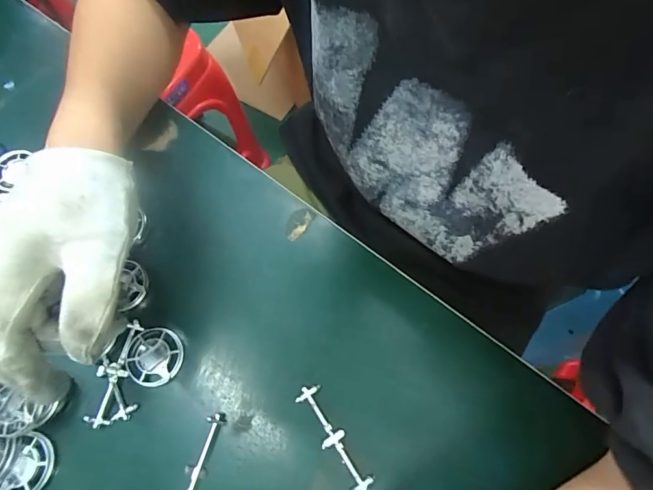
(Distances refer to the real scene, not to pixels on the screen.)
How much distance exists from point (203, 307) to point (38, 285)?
147mm

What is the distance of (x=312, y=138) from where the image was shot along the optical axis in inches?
17.94

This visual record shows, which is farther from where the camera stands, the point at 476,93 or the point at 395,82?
the point at 395,82

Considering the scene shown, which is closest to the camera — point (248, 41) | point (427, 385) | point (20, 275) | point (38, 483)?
point (20, 275)

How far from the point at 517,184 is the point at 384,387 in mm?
177

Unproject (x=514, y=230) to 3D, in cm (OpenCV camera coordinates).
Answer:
(12.3, -0.9, 27.8)

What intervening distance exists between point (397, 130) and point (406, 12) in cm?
8.9

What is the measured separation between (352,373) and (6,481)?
0.243 meters

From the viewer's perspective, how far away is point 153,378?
27.9 cm

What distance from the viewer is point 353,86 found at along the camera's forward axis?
306 mm

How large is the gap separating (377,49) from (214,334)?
246mm

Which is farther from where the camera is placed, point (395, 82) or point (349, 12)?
point (395, 82)

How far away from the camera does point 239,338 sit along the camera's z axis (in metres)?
0.334

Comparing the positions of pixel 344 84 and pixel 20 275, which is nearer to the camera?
pixel 20 275

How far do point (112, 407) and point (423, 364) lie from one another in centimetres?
22.7

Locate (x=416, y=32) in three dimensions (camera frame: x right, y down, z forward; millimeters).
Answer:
(56, -132, 259)

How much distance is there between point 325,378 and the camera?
33.1 cm

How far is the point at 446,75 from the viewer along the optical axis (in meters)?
0.271

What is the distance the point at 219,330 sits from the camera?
33.0cm

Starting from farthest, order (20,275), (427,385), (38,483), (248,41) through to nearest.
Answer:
(248,41) → (427,385) → (38,483) → (20,275)

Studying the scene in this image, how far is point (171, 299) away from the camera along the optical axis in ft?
1.028

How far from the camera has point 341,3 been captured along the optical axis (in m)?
0.266

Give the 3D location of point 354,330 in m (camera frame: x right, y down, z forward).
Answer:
(0.023, 0.072, 0.345)
